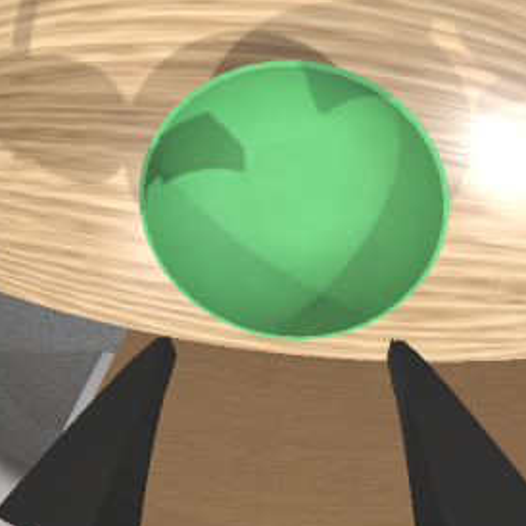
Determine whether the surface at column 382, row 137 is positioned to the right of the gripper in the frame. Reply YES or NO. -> YES
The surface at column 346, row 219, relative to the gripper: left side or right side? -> Easy: right.
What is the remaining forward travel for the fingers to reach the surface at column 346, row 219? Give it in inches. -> About 4.6 in along the axis.
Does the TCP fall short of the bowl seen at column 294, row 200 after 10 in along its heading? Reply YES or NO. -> NO
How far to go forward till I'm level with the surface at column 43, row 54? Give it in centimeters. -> Estimated 13.3 cm.
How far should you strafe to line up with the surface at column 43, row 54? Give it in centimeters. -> 17.5 cm to the left, roughly.
